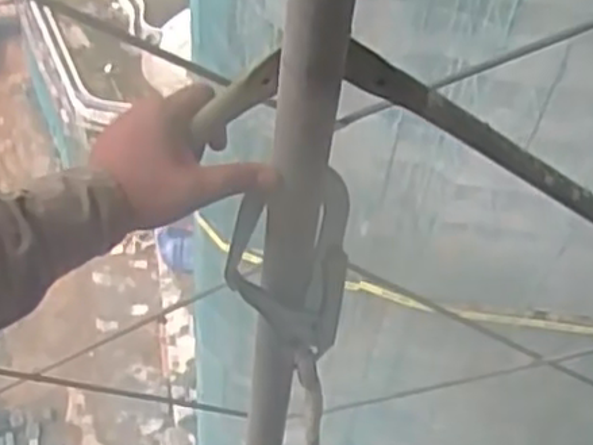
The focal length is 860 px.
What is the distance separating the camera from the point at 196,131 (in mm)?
646

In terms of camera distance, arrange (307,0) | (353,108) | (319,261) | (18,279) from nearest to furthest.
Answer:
(307,0), (18,279), (319,261), (353,108)

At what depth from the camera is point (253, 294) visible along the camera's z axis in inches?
28.45

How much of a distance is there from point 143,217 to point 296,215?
13.0 centimetres

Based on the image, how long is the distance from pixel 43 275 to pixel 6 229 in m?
0.041

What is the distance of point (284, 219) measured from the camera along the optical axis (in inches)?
27.33

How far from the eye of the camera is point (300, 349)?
0.770 meters

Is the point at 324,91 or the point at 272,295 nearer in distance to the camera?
the point at 324,91

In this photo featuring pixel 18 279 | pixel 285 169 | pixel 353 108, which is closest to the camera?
pixel 18 279

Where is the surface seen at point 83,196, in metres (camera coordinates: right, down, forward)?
(-0.153, -0.018, 0.610)

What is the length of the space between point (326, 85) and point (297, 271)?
0.673 ft

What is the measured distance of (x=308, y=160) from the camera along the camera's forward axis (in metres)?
0.645

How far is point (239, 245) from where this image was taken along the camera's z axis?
0.692 metres

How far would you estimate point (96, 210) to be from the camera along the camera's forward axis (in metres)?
0.616

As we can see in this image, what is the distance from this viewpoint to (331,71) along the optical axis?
22.27 inches

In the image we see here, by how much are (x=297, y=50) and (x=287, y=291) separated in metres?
0.259

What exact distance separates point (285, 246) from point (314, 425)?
23.5 centimetres

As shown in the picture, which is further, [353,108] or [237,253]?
[353,108]

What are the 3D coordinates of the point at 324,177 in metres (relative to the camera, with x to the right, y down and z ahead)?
(0.022, -0.034, 0.660)

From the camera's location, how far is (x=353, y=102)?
6.857 ft

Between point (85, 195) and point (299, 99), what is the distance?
168 millimetres

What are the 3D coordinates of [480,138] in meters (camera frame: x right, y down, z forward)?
(0.140, -0.064, 0.656)

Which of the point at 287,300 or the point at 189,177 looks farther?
the point at 287,300
